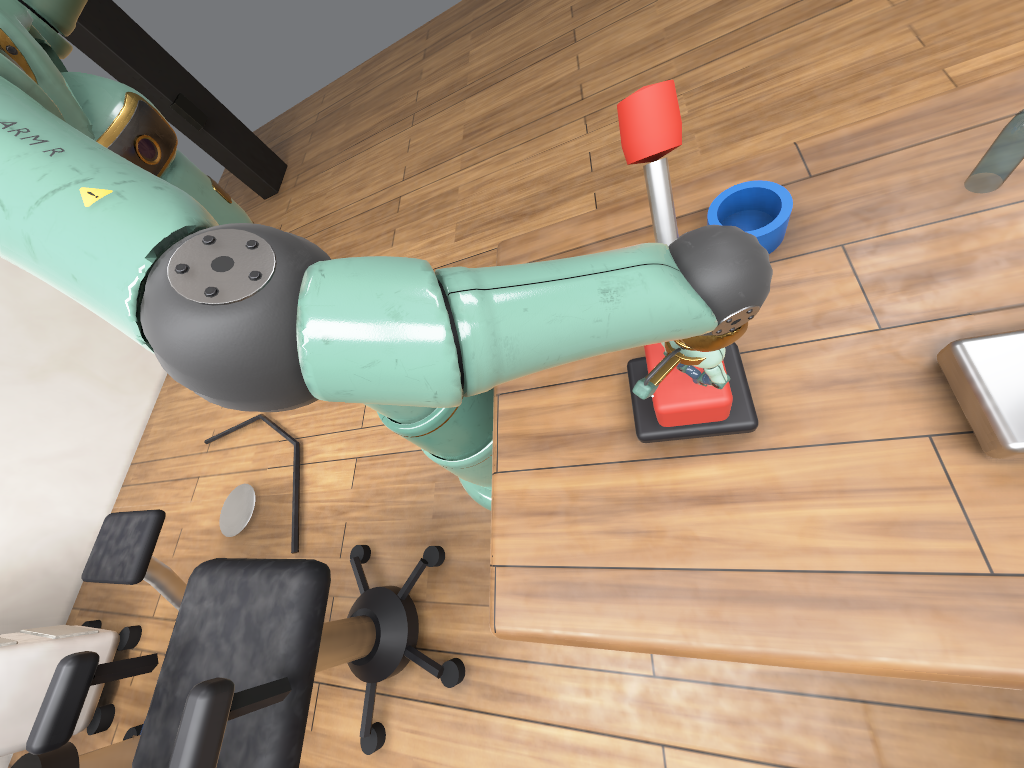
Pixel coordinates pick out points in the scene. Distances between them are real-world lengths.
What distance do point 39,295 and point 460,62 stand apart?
3.121 meters

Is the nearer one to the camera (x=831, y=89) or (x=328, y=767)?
(x=328, y=767)

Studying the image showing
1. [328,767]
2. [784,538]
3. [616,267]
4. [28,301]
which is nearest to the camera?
[616,267]

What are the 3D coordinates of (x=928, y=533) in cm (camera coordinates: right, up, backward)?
(40.7, -14.6, -37.0)

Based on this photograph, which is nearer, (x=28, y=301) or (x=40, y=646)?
(x=40, y=646)

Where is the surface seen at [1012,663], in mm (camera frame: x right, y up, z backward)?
(425, -237, -321)

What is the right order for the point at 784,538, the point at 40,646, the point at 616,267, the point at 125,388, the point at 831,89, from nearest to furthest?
the point at 616,267 → the point at 784,538 → the point at 831,89 → the point at 40,646 → the point at 125,388

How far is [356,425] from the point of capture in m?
1.819

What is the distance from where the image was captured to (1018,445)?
1.116ft

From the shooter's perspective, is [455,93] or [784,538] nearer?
[784,538]

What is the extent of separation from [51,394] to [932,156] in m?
3.804

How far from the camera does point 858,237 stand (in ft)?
1.626

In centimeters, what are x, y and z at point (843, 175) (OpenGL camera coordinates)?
(46.8, 29.4, -53.4)

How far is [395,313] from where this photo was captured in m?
0.155

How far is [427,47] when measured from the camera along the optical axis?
3.084 m

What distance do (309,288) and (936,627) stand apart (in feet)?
1.874

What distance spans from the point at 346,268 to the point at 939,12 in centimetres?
241.4

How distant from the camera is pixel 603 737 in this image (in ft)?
3.309

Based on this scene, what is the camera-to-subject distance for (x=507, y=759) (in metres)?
1.078

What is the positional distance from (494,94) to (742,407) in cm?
273.2

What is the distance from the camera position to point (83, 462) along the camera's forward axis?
2363 mm

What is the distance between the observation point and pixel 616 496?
50.0 centimetres

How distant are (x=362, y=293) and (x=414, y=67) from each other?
3896 millimetres
